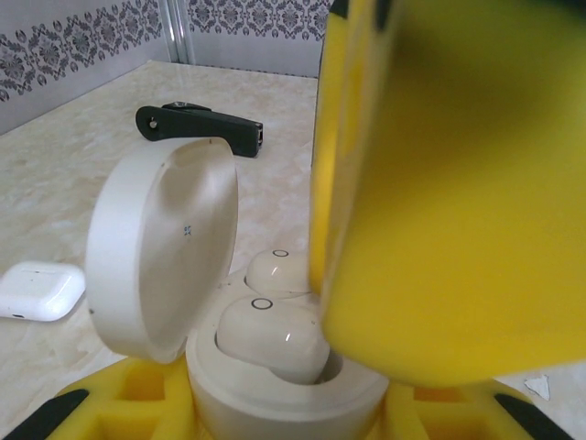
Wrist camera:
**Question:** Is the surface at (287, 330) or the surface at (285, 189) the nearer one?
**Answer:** The surface at (287, 330)

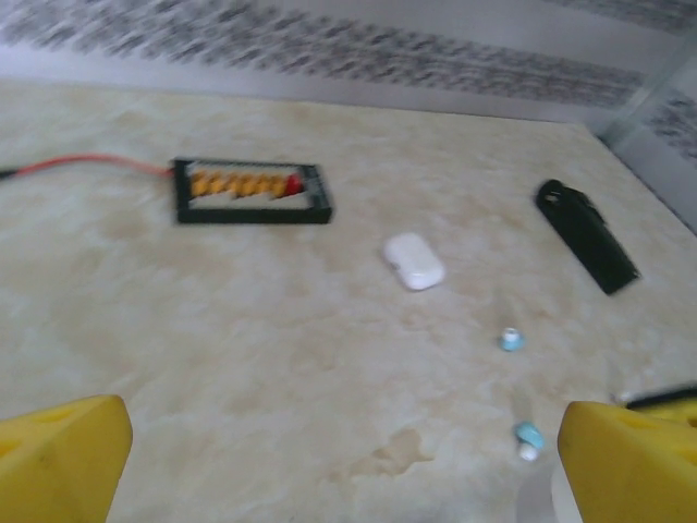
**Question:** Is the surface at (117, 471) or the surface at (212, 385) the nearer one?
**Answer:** The surface at (117, 471)

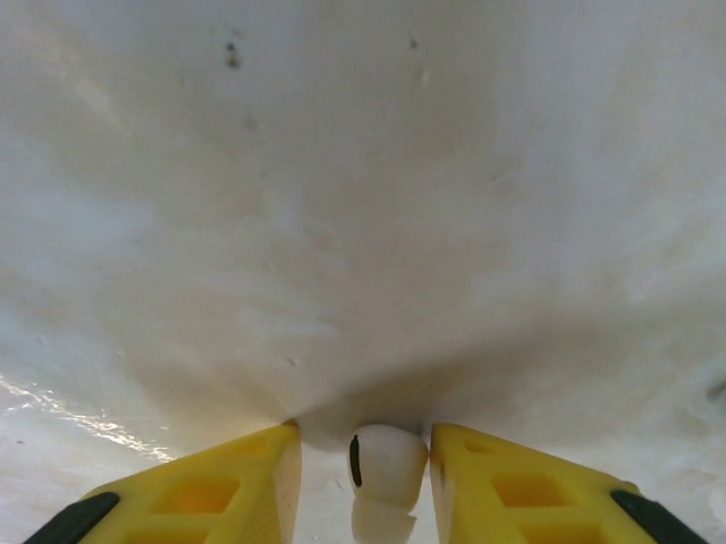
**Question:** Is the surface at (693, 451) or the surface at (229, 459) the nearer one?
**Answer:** The surface at (229, 459)

